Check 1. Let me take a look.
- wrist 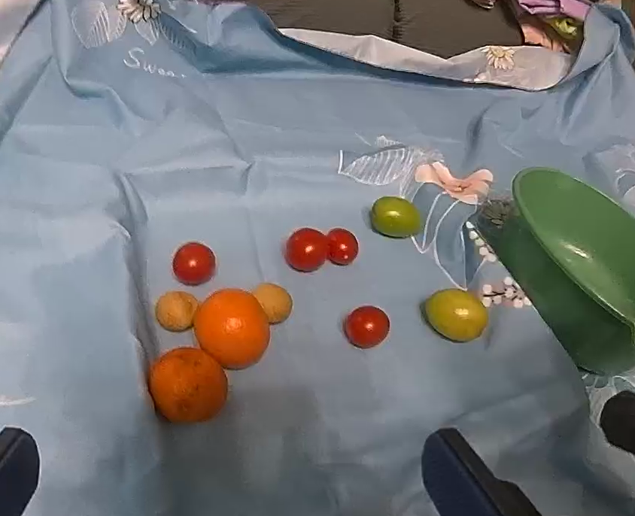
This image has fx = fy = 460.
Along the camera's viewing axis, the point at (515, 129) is 64.1cm out.
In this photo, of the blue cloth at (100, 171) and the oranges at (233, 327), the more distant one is the blue cloth.
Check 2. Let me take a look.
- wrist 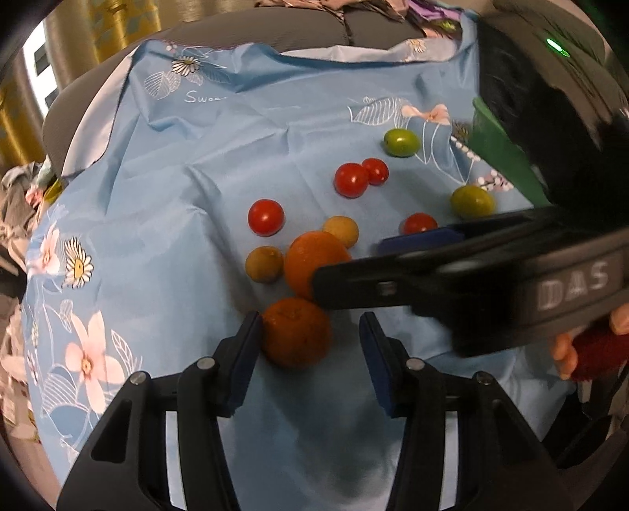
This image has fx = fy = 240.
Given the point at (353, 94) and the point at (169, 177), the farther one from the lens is the point at (353, 94).
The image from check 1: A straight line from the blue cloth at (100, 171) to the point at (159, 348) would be 15.4cm long.
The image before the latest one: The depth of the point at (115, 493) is 18.7cm.
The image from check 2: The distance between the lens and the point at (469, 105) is 39.0cm.
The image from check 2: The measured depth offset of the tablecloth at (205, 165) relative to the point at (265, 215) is 3.2cm.
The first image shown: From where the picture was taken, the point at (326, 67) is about 64.5cm away.
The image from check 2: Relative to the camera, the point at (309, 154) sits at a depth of 24.1cm.
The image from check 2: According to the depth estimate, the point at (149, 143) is 27.7cm from the camera.
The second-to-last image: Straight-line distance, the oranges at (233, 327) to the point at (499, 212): 29.0cm.
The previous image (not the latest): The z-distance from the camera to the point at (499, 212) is 41.6cm.
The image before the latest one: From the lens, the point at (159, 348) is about 25.9cm away.
